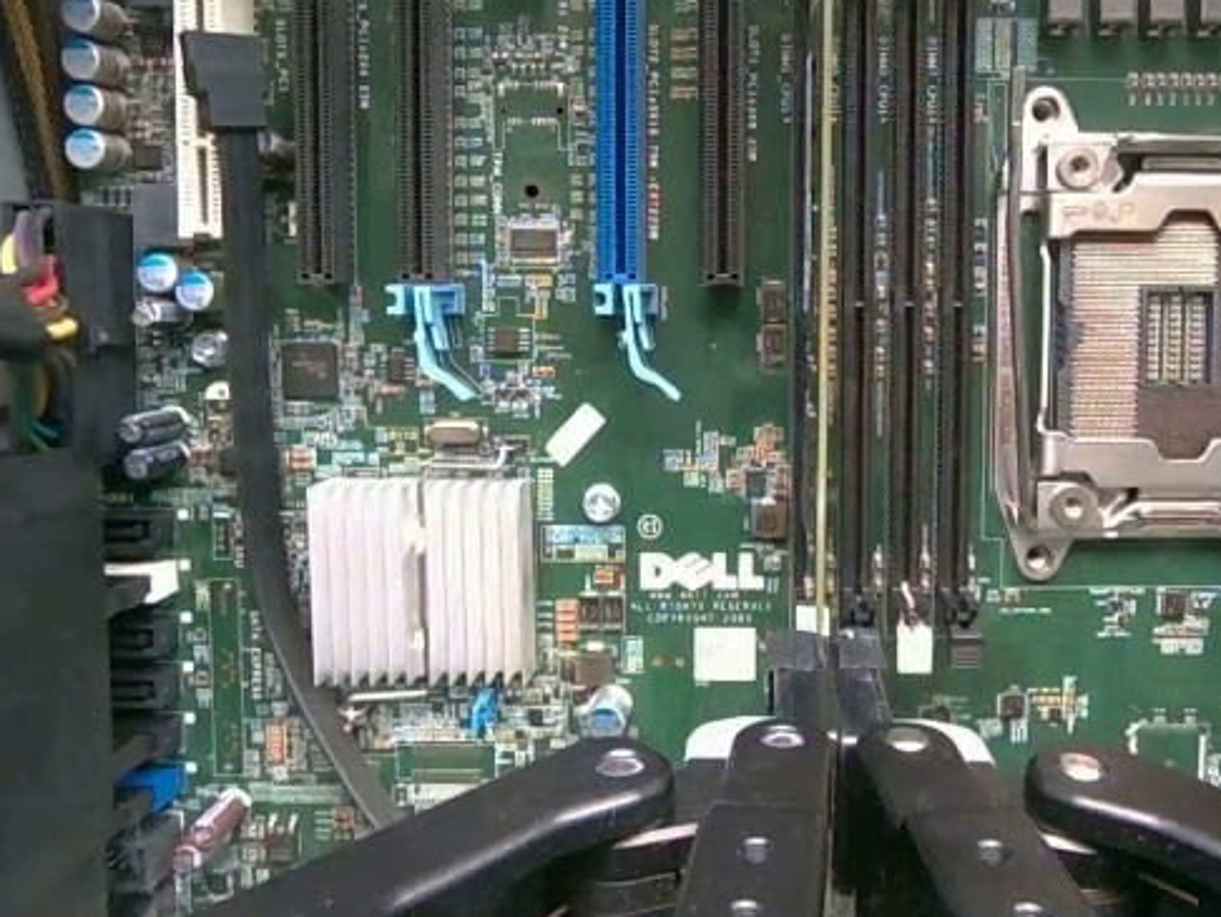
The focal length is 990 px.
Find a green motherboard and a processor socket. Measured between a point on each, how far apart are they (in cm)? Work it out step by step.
Green motherboard: at (1217, 654), depth ≈ 21.3 cm
Processor socket: at (1172, 332), depth ≈ 20.6 cm
Offset across the image ≈ 7.1 cm
Depth offset = 21.3 - 20.6 = 0.7 cm
Straight-line distance = √(offset across the image² + depth offset²) = √(7.1² + 0.7²) = 7.1 cm
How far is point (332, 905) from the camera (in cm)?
7.6
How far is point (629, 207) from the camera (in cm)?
20.0
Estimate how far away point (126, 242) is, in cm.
20.1
